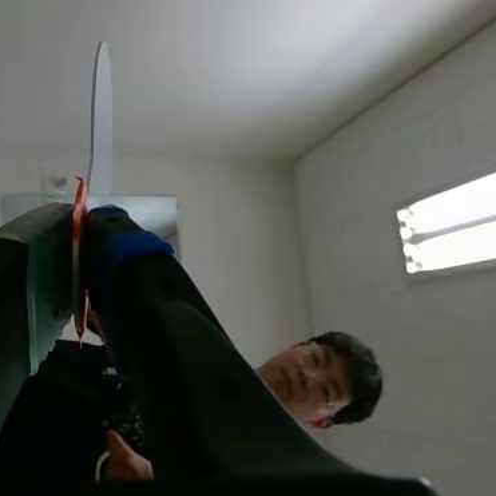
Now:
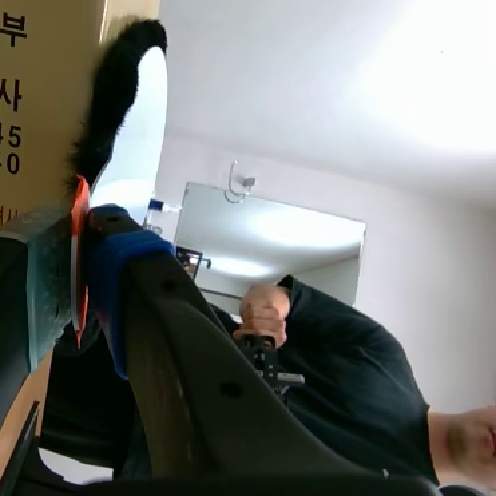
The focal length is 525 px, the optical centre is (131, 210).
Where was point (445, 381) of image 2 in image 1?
[271, 321]
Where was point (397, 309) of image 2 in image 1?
[219, 268]
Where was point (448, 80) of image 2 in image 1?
[205, 58]
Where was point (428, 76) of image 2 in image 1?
[188, 57]
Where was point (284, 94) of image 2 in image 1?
[68, 92]
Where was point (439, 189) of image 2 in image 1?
[229, 153]
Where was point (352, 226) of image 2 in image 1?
[165, 203]
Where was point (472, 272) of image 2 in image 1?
[272, 219]
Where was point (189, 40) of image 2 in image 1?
out of view
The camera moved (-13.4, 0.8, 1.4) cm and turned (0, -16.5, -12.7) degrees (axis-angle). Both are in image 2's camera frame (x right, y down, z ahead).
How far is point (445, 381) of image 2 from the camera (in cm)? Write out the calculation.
Same point in image 1: (271, 321)
Lens distortion: too large to triangulate
Depth ~ 225.8 cm
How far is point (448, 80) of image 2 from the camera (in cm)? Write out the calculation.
Same point in image 1: (205, 58)
Lens distortion: too large to triangulate
Depth ~ 159.3 cm
